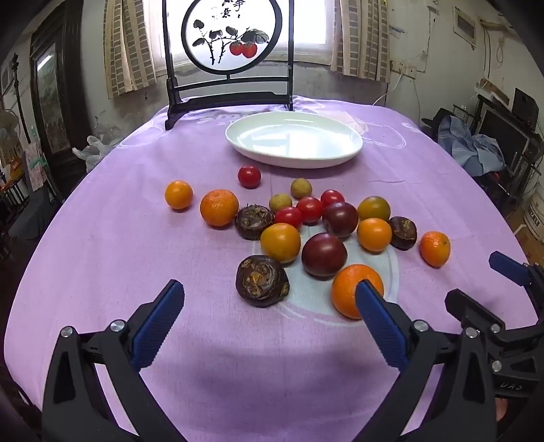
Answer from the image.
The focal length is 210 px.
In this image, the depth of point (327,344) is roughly fourteen centimetres.
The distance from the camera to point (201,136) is forty-one centimetres.
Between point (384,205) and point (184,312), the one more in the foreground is point (184,312).
